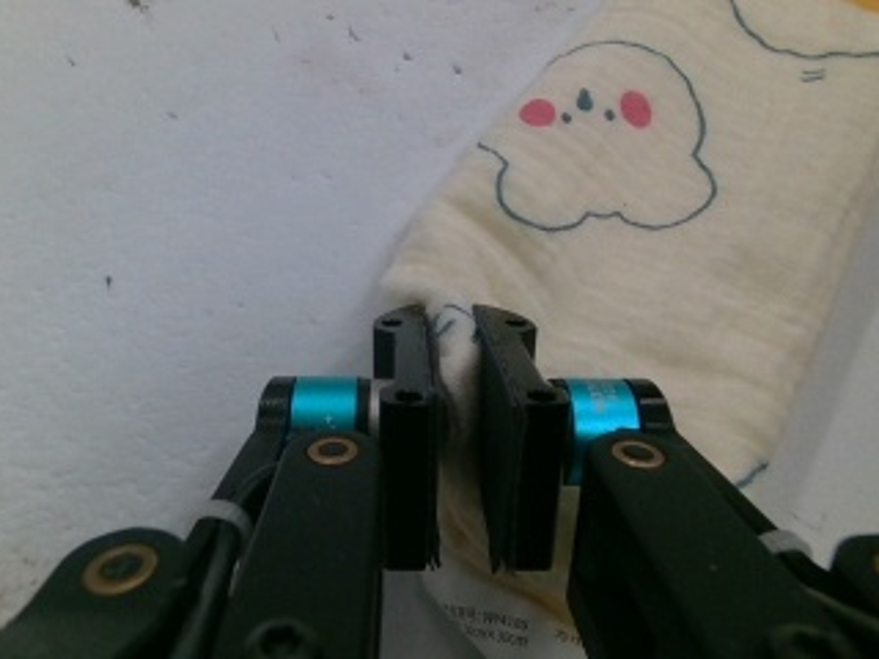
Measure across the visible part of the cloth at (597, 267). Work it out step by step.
Actual size ≈ 8.2 cm
Edges: (431, 200), (808, 353)
Size in pixels = √((808 − 431)² + (353 − 200)²) = 407 px
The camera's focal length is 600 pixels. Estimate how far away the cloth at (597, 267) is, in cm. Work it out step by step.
Distance from the camera = focal length × actual size ÷ size in pixels = 600 × 8.2 ÷ 407 = 12.1 cm
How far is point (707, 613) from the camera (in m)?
0.049
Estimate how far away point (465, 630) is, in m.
0.084
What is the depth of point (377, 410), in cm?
8.0
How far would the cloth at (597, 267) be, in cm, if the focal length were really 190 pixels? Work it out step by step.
Distance from the camera = focal length × actual size ÷ size in pixels = 190 × 8.2 ÷ 407 = 3.8 cm
